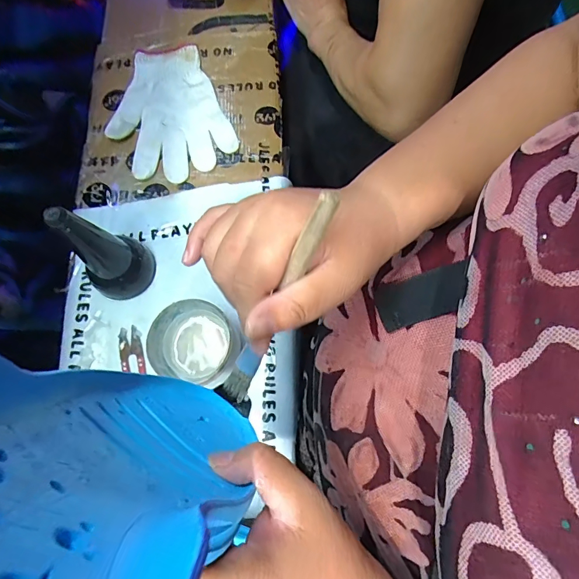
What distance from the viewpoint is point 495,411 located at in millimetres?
168

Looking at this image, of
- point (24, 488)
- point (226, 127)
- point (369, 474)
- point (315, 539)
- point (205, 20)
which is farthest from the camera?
point (205, 20)

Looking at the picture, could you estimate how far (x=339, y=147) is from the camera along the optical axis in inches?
27.10

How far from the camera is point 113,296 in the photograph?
0.451 meters

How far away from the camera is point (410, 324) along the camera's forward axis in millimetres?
259

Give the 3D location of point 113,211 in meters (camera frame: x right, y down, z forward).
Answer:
(-0.210, -0.093, 0.487)

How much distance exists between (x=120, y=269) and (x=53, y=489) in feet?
1.123

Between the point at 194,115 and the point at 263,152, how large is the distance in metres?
0.099

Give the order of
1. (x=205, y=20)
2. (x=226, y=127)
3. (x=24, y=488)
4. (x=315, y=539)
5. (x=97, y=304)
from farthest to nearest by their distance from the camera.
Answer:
(x=205, y=20), (x=226, y=127), (x=97, y=304), (x=315, y=539), (x=24, y=488)

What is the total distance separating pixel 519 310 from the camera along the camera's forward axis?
177 millimetres

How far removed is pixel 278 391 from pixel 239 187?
245 millimetres

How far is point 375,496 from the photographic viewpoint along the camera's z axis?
0.258 meters

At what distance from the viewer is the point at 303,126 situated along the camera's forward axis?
2.213 feet

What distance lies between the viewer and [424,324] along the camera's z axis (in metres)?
0.253

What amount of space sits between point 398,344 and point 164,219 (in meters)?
0.332

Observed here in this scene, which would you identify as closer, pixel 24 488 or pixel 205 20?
pixel 24 488

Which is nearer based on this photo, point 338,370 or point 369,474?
point 369,474

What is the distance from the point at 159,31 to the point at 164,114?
0.151 meters

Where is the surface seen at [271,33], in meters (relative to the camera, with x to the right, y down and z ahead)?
(-0.025, -0.356, 0.569)

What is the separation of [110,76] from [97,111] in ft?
0.192

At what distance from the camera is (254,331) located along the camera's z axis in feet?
0.663

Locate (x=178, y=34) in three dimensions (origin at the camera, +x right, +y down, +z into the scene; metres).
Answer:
(-0.156, -0.360, 0.576)

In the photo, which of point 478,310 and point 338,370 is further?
point 338,370
